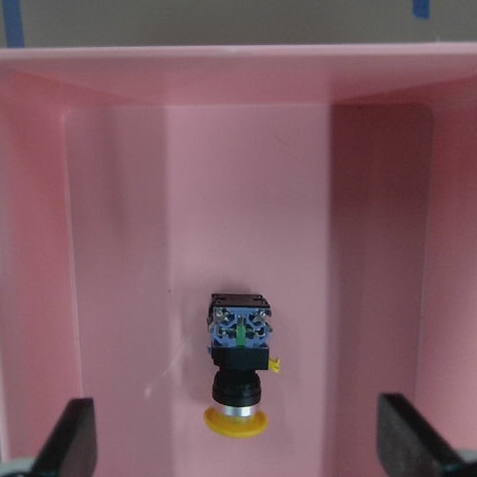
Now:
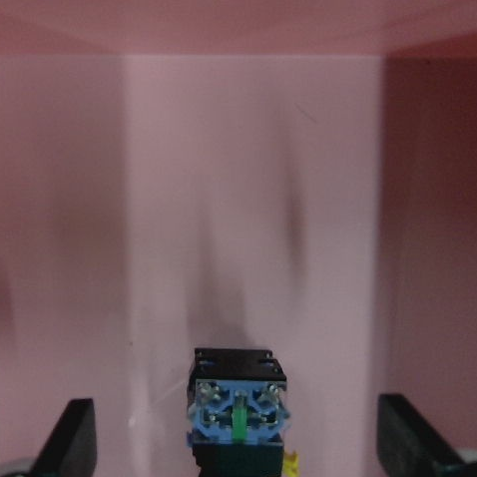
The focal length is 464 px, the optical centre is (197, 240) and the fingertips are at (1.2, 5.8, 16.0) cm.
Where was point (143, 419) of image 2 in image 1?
[177, 342]
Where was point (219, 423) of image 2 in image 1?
[228, 335]
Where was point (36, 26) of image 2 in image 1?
[115, 96]
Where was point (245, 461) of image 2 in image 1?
[245, 359]
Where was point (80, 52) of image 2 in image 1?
[137, 105]
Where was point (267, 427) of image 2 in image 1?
[259, 337]
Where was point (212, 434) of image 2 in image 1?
[223, 342]
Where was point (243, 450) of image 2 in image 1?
[244, 352]
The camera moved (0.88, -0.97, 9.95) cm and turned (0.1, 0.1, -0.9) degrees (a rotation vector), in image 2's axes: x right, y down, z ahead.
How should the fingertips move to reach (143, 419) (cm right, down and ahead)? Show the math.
Same point in image 1: (177, 342)
Lens distortion: small
With the camera's turn undone = (177, 342) rotated by (-0.1, -0.1, 0.9) degrees = (175, 343)
Parallax in y = 343 - 419 = -76 px
Pixels from centre = 343 - 240 = 103 px
Depth = (focal length * move down - pixels from centre * move ahead) / parallax = (464 * (-0.97) - 103 * 9.95) / (-76) = (-450.08 - 1024.85) / (-76) = -1474.93 / (-76) = 19.4 cm
Right of the camera = (x - centre x) * depth / focal length = (143 - 197) * 19.4 / 464 = -2.3 cm
Down from the camera = (y - centre y) * depth / focal length = (419 - 240) * 19.4 / 464 = 7.5 cm
From the fingertips = (right, down, depth) - fingertips = (-2.3, 7.5, 19.4) - (1.2, 5.8, 16.0) = (-3.5, 1.7, 3.4) cm
If I closed now, would that point be between the fingertips? no
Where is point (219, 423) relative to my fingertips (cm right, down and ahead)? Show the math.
Same point in image 1: (228, 335)
Lens distortion: small
With the camera's turn undone = (228, 335) rotated by (-0.1, -0.1, 0.9) degrees = (226, 336)
Parallax in y = 336 - 423 = -87 px
Pixels from centre = 336 - 240 = 96 px
Depth = (focal length * move down - pixels from centre * move ahead) / parallax = (464 * (-0.97) - 96 * 9.95) / (-87) = (-450.08 - 955.2) / (-87) = -1405.28 / (-87) = 16.2 cm
Right of the camera = (x - centre x) * depth / focal length = (219 - 197) * 16.2 / 464 = 0.8 cm
Down from the camera = (y - centre y) * depth / focal length = (423 - 240) * 16.2 / 464 = 6.4 cm
From the fingertips = (right, down, depth) - fingertips = (0.8, 6.4, 16.2) - (1.2, 5.8, 16.0) = (-0.4, 0.6, 0.2) cm
If I closed now, would that point be between the fingertips? yes
